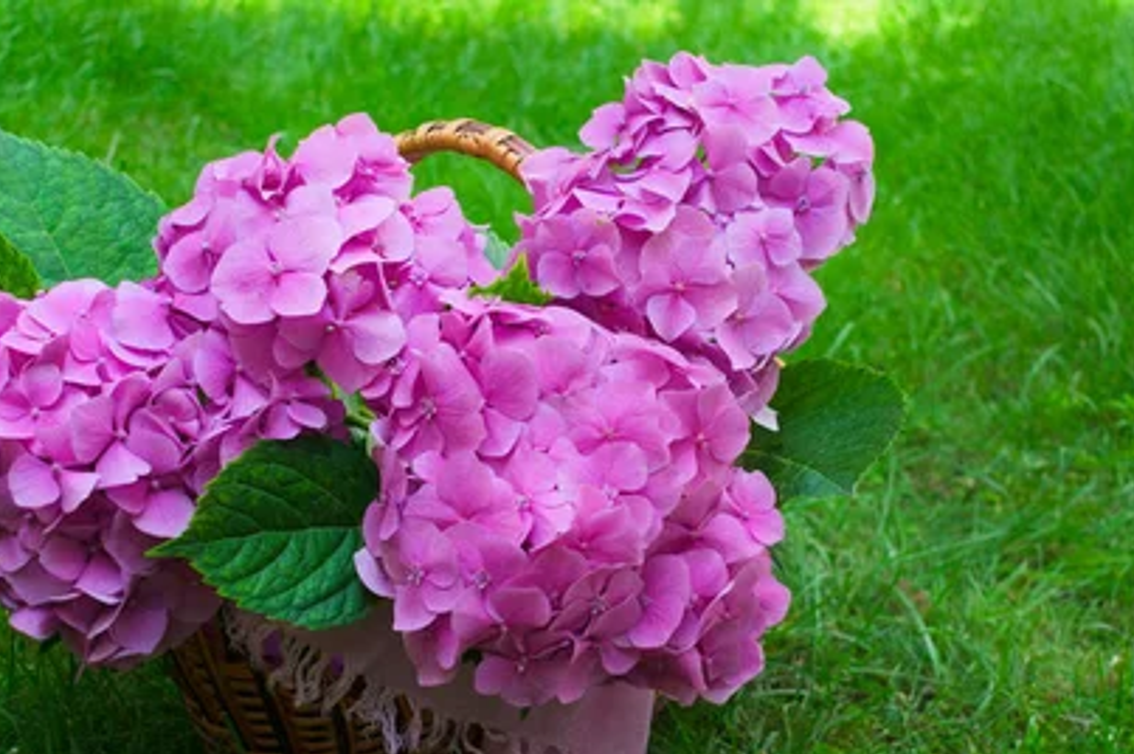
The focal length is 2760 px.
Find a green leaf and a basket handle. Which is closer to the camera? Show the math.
Green leaf: at (285, 530), depth ≈ 108.9 cm
Basket handle: at (468, 144), depth ≈ 127.1 cm
Depths: 108.9 < 127.1
Closer: green leaf
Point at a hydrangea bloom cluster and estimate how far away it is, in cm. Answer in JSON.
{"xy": [83, 457], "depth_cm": 107.9}
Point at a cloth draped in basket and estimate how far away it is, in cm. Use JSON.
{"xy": [507, 752], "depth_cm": 120.8}
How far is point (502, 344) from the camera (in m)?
1.08
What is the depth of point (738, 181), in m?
1.17
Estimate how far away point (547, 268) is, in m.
1.15
